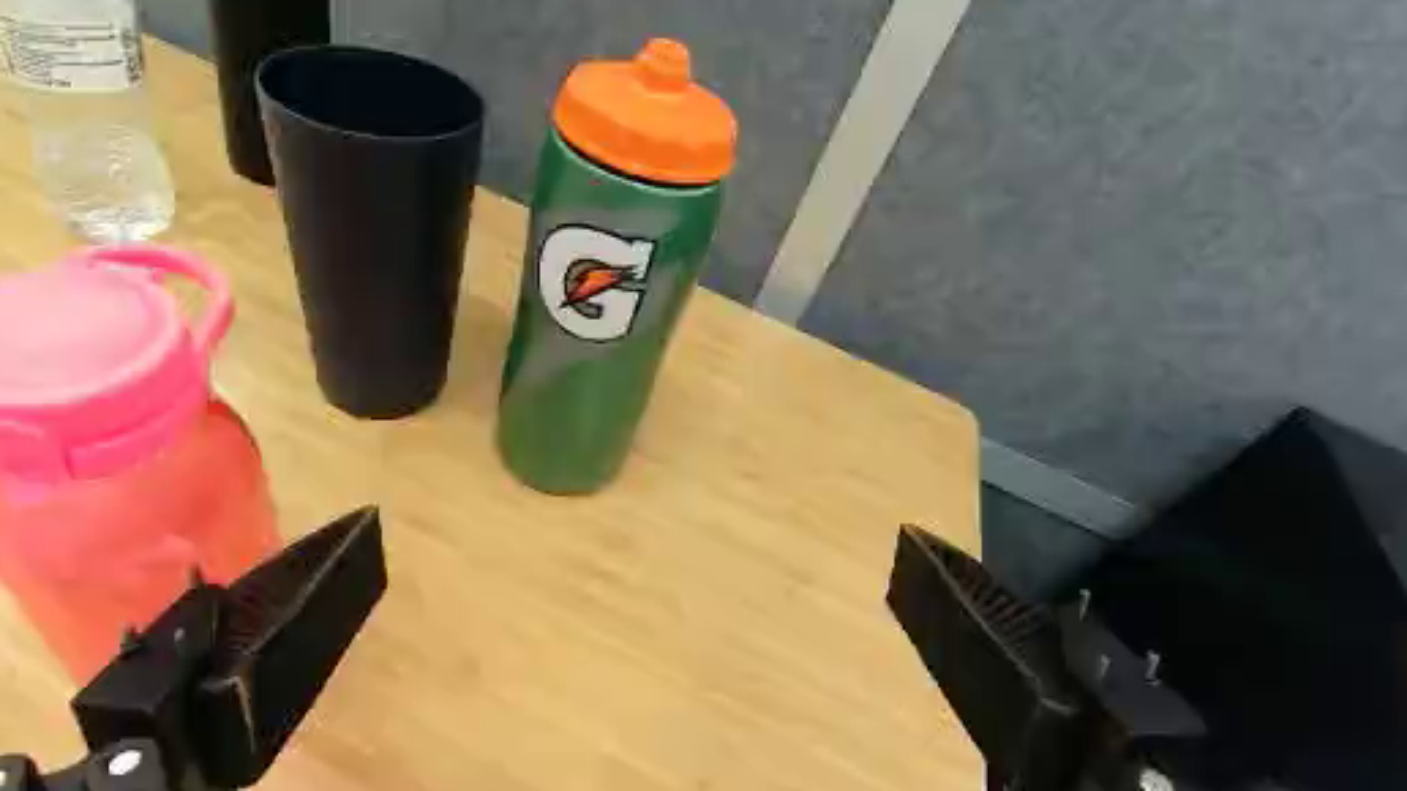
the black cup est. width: 7.8 centimeters.
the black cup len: 18.4 centimeters.
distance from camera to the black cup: 27.8 centimeters.
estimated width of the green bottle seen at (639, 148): 7.2 centimeters.
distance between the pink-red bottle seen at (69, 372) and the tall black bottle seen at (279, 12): 38.4 centimeters.
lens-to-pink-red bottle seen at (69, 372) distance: 14.0 centimeters.
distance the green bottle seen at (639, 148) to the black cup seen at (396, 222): 11.4 centimeters.
